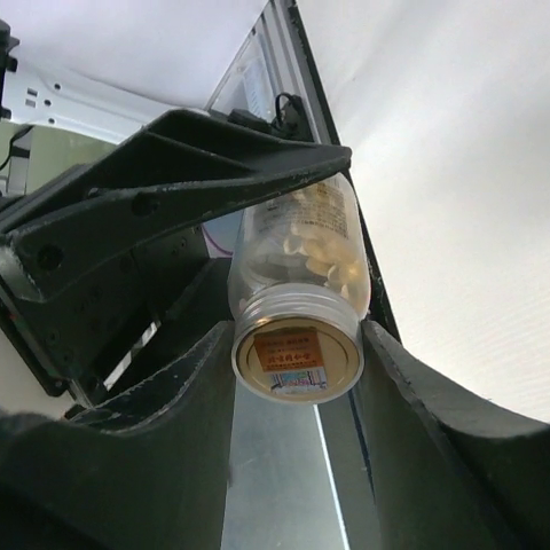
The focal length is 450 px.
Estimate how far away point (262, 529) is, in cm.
61.6
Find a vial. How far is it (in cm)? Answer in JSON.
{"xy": [300, 277], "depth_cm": 14.1}
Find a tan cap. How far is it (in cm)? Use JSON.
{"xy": [297, 360], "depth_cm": 13.5}
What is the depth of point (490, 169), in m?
0.39
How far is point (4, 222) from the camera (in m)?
0.12
